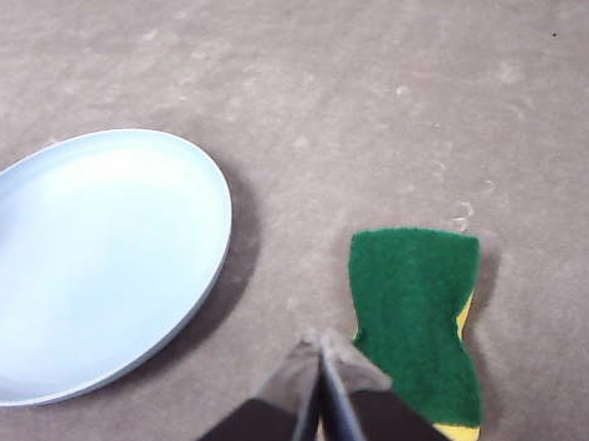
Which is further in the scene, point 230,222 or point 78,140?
point 78,140

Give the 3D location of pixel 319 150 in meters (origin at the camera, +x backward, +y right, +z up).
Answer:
(-0.391, 0.018, 0.049)

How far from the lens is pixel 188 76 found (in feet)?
1.572

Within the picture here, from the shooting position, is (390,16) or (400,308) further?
(390,16)

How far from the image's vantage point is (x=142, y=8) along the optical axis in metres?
0.568

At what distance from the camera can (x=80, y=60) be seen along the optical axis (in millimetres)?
529

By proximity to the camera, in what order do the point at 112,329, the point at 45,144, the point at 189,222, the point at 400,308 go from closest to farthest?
the point at 400,308
the point at 112,329
the point at 189,222
the point at 45,144

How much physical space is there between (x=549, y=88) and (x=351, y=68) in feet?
0.481

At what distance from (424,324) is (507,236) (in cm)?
9.5

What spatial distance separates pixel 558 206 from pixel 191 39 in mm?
348

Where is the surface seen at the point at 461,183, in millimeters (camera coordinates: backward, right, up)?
(-346, 104, 23)

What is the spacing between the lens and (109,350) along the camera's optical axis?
31.3cm

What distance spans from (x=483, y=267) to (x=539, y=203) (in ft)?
0.186

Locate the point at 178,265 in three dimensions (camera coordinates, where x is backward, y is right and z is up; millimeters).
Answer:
(-342, -70, -27)

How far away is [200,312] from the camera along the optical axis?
12.83 inches

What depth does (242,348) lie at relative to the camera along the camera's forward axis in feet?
1.001

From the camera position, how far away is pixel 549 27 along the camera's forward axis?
1.393 feet

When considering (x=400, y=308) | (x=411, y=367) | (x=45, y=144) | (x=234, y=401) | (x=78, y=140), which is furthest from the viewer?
(x=45, y=144)

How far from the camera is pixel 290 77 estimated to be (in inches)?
17.72

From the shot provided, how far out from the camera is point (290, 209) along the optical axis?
362 millimetres

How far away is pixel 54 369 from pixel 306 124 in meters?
0.229

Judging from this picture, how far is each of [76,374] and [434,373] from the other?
0.192 m

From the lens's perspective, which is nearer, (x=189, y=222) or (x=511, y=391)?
(x=511, y=391)
